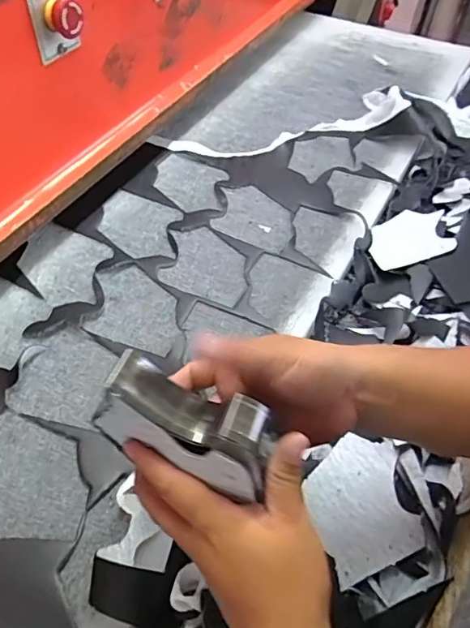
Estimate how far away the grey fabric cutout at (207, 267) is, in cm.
62.7
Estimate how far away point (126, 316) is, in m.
0.577
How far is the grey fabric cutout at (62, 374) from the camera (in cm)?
51.9
